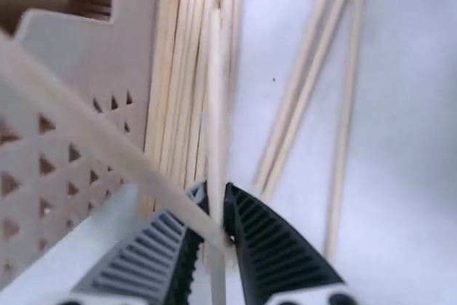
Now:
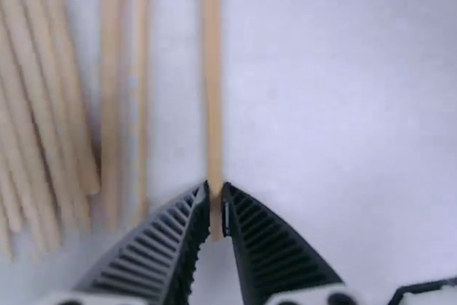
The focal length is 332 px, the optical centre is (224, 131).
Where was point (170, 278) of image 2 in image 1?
on the gripper
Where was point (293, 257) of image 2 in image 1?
on the gripper
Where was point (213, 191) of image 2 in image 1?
hidden
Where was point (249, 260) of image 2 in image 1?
on the gripper
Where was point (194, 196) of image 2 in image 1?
on the gripper
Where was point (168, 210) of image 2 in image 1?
on the gripper
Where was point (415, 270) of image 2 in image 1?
out of view
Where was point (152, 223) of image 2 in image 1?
on the gripper
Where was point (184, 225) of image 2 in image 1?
on the gripper
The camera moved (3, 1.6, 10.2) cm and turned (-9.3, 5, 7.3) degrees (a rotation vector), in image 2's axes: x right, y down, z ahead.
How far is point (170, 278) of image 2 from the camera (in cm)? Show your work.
In image 1: it moves with the camera, so can't triangulate
Depth by eye ≈ 8.7 cm
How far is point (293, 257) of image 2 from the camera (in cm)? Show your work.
In image 1: it moves with the camera, so can't triangulate
Depth by eye ≈ 9.5 cm
